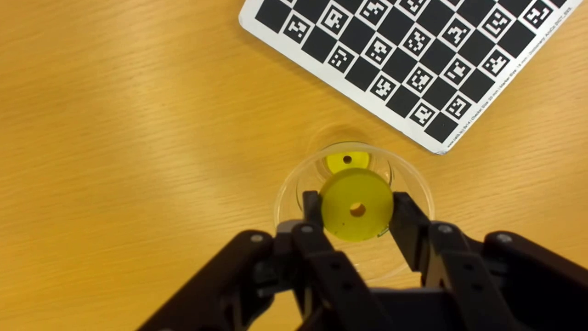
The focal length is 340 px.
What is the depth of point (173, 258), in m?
0.363
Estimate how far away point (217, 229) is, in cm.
34.4
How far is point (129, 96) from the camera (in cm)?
29.8
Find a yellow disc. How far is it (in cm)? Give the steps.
Location: (356, 192)
Edge pixels: (354, 168), (359, 241)
Span in the image = √((359 - 354)² + (241 - 168)²) = 73 px
Physical span ≈ 3.6 cm
Depth = focal length · physical span / span in the image = 340 · 3.6 / 73 = 16.8 cm
